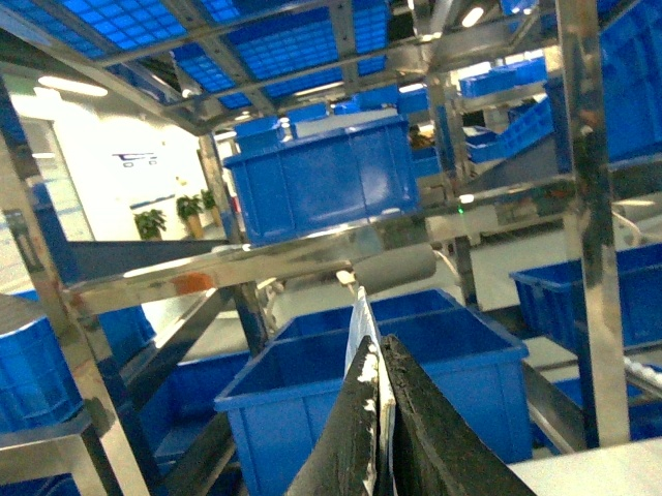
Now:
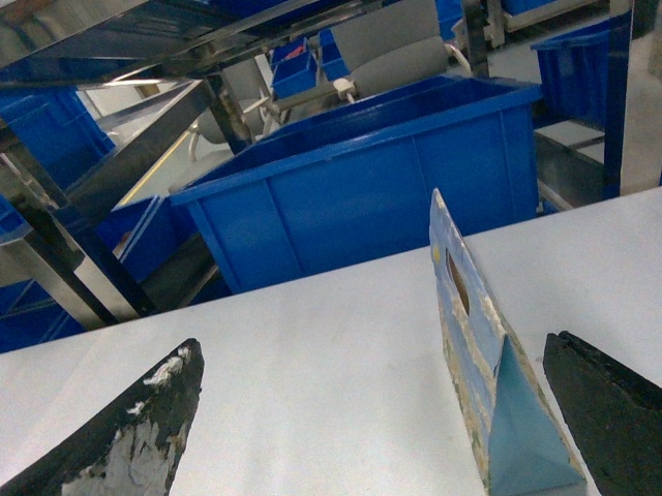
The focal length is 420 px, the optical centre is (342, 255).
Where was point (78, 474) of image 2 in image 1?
on the gripper
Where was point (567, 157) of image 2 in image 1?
[550, 390]
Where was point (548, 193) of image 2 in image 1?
[537, 416]
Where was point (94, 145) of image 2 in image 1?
[139, 333]
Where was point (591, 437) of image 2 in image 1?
on the gripper
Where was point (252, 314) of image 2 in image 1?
out of view
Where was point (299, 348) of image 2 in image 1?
out of view
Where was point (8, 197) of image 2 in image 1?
[85, 397]
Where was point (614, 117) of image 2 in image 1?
[586, 383]
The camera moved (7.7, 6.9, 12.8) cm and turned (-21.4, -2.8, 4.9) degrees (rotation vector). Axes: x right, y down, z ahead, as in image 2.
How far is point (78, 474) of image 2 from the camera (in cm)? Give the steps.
Same point in image 1: it moves with the camera, so can't triangulate
Estimated depth ≈ 6.1 cm
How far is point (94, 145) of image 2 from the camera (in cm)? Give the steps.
Same point in image 1: (139, 333)
Lens distortion: small
With the camera's turn undone = (139, 333) rotated by (21.4, 2.8, -4.9) degrees = (165, 190)
Disparity in x = 165 − 94 = 71 px
Pixels from centre = 165 − 342 = -177 px
Depth = (focal length × move right − pixels from centre × move ahead) / disparity = (420 × 7.7 − (-177) × 12.8) / 71 = (3234 − (-2265.6)) / 71 = 5499.6 / 71 = 77.5 cm
